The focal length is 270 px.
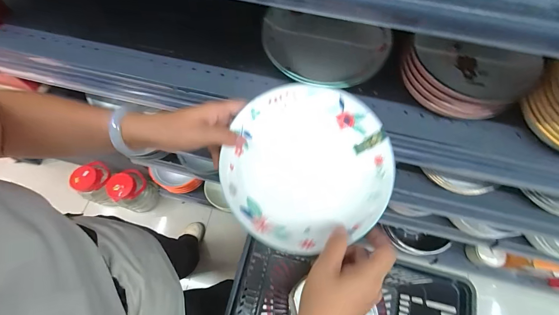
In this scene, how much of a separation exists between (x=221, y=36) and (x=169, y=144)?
298mm

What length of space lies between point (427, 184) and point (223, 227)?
86.4 centimetres

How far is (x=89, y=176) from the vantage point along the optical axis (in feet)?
3.473

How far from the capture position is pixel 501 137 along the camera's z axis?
1.329 feet

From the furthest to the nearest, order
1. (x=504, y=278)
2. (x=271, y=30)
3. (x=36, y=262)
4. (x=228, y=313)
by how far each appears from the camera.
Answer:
(x=504, y=278)
(x=228, y=313)
(x=271, y=30)
(x=36, y=262)

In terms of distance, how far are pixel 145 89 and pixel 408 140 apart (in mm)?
435

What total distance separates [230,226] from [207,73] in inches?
34.63

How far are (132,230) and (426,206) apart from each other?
608mm

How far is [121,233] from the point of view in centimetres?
38.5

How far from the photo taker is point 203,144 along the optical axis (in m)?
0.309

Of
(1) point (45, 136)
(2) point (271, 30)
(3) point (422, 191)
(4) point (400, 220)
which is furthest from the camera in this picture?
(4) point (400, 220)

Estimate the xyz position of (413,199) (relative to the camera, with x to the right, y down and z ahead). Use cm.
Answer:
(31.2, 9.8, 62.2)

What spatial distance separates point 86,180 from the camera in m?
1.053

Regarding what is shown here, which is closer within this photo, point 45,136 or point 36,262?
point 36,262

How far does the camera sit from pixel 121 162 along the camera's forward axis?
114.5cm

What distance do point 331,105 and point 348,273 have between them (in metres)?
0.204

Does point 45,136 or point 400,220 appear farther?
point 400,220

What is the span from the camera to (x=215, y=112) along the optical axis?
31.4 cm

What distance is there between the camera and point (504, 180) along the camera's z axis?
41.7 centimetres

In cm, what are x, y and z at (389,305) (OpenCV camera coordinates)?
(30.0, 40.2, 72.8)

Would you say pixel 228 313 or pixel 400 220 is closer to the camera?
pixel 228 313

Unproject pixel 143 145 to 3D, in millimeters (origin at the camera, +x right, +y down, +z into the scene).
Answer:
(-160, -15, 313)

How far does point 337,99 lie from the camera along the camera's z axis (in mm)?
347
